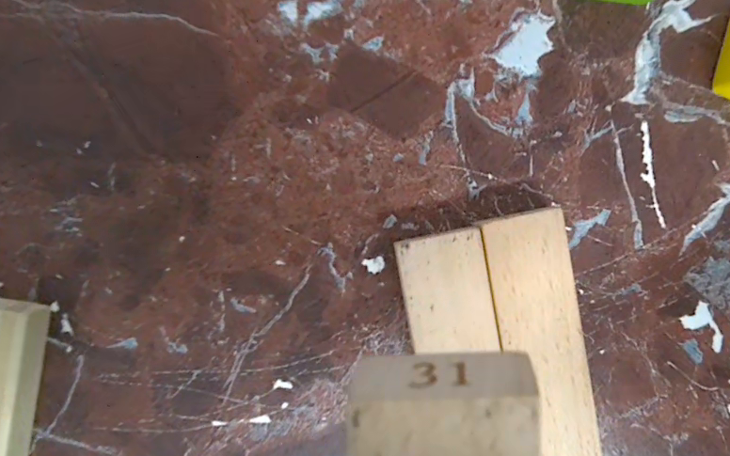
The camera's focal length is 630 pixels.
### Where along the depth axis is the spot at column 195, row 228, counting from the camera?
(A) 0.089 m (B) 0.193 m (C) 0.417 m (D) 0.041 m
B

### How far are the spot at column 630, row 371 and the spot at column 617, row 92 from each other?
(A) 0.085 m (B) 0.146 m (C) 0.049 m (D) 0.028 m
A

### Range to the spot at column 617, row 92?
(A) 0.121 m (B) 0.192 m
B

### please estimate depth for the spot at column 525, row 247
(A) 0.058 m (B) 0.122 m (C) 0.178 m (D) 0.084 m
C

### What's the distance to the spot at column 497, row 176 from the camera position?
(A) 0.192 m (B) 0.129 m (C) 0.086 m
A

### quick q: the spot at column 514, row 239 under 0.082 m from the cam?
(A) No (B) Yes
A

